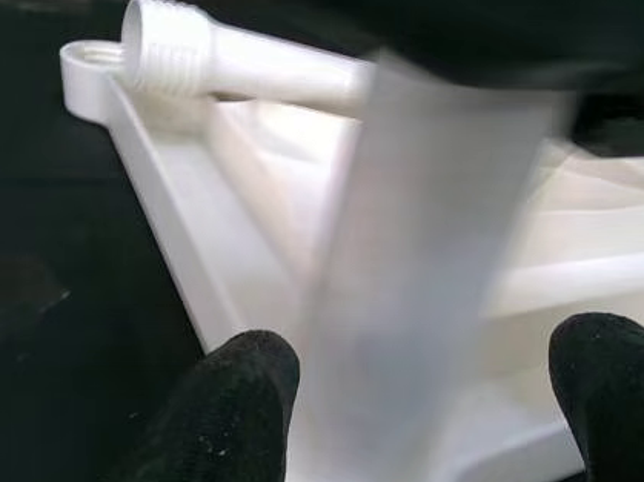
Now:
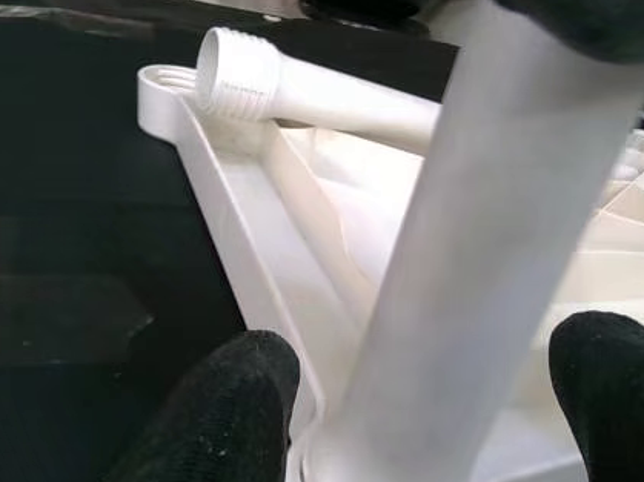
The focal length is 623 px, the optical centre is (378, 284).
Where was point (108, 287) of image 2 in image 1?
[21, 265]
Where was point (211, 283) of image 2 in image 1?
[134, 256]
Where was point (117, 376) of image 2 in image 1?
[23, 356]
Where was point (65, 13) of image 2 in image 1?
out of view
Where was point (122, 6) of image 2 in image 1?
out of view
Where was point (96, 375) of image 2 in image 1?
out of view
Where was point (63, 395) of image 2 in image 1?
out of view
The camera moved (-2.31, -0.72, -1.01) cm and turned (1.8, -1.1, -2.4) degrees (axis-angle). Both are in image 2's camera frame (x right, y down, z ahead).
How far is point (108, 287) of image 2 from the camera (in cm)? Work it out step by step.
Match in image 1: (21, 265)
Lens distortion: small
With the camera's turn undone = (21, 265) rotated by (-1.8, 1.1, 2.4) degrees = (38, 270)
Disparity in x = 38 - 108 = -70 px
Pixels from centre = 38 - 378 = -340 px
Depth = (focal length · move right - pixels from centre · move ahead) / disparity = (623 · (-2.31) - (-340) · (-1.01)) / (-70) = (-1439.13 - 343.4) / (-70) = -1782.53 / (-70) = 25.5 cm
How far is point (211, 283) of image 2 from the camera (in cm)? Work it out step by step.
Match in image 1: (134, 256)
Lens distortion: small
With the camera's turn undone = (134, 256) rotated by (-1.8, 1.1, 2.4) degrees = (149, 266)
Disparity in x = 149 - 211 = -62 px
Pixels from centre = 149 - 378 = -229 px
Depth = (focal length · move right - pixels from centre · move ahead) / disparity = (623 · (-2.31) - (-229) · (-1.01)) / (-62) = (-1439.13 - 231.29) / (-62) = -1670.42 / (-62) = 26.9 cm
